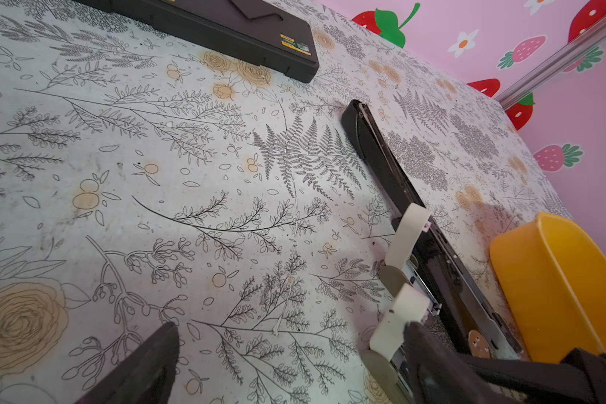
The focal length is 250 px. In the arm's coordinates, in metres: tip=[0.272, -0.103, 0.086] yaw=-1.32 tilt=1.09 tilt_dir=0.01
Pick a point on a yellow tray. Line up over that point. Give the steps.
Yellow tray: at (558, 278)
Spot straight below the gripper: (238, 348)
Offset right in the picture ≈ 0.306 m
Offset up in the picture ≈ 0.058 m
Picture right, in the arm's axes = (cos(yaw), sin(yaw)) = (cos(-1.32), sin(-1.32)) = (0.248, -0.969)
Picture up, in the arm's axes = (-sin(yaw), cos(yaw)) = (0.969, 0.248)
Move = offset right × picture right + offset up × picture up = 0.306 × (0.248, -0.969) + 0.058 × (0.969, 0.248) = (0.132, -0.282) m
Goal = tip + move = (0.272, -0.103) + (0.132, -0.282) = (0.404, -0.385) m
Distance to move = √(0.132² + (-0.282)²) = 0.311 m
Already lined up (within 0.02 m)? 0.311 ≥ 0.02, so no
